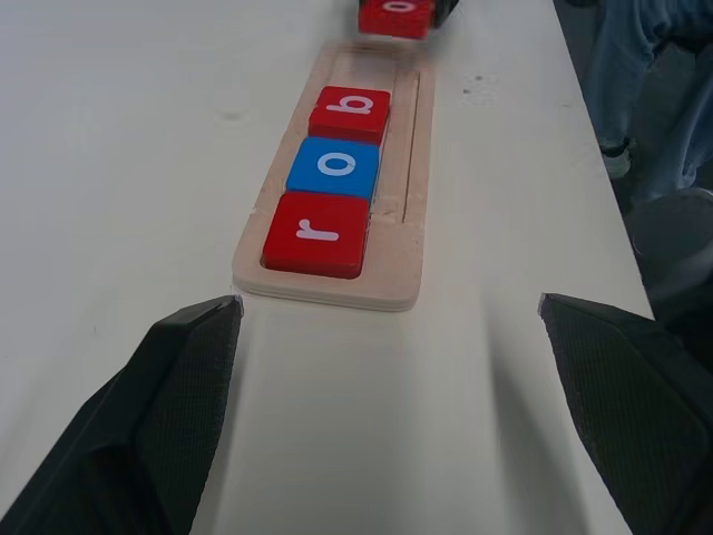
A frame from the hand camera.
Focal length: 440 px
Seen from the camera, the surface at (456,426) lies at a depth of 0.127m.
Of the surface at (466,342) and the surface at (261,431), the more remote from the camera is the surface at (466,342).
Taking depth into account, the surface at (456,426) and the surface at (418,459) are 0.015m apart.
